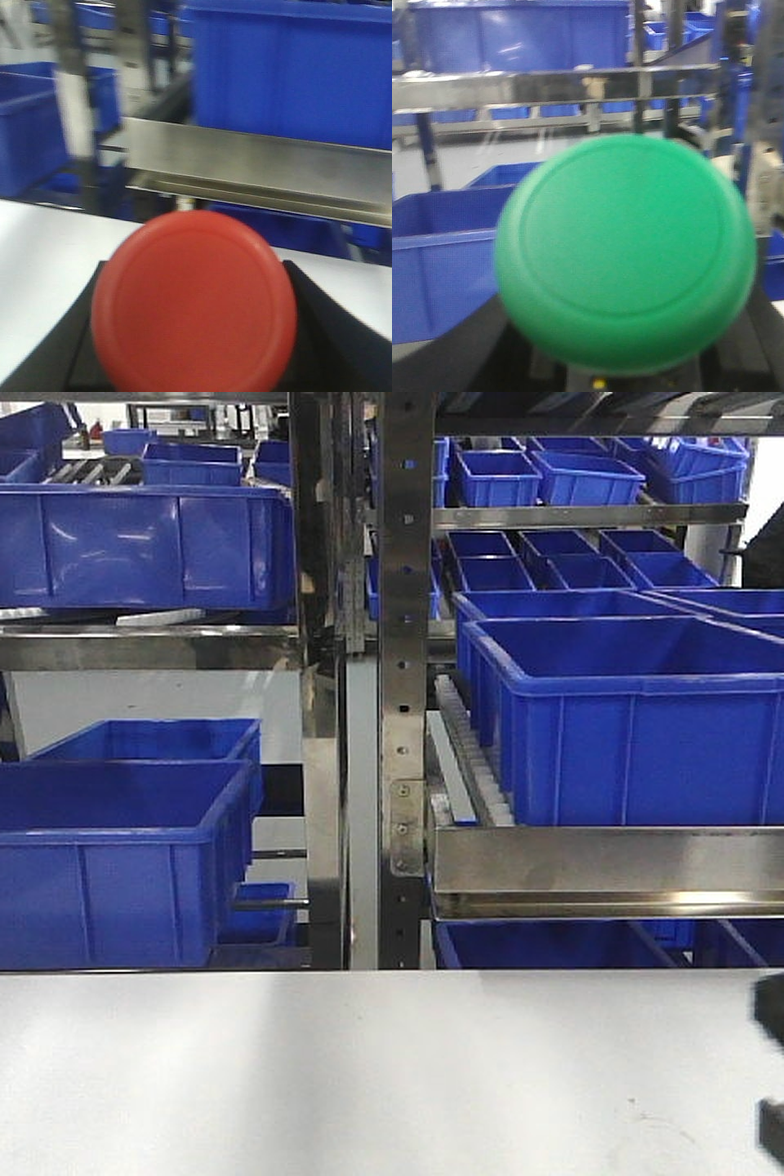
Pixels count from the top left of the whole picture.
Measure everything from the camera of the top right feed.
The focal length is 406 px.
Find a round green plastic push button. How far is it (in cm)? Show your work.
Pixel: (627, 253)
Endpoints: (495, 262), (755, 246)
Apparent span = sqrt((755 - 495)**2 + (262 - 246)**2) = 260 px
Actual span ~ 4.7 cm
Depth = focal length * actual span / apparent span = 406 * 4.7 / 260 = 7.3 cm
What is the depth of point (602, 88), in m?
0.550
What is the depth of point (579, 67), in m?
0.928
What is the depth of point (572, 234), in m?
0.072
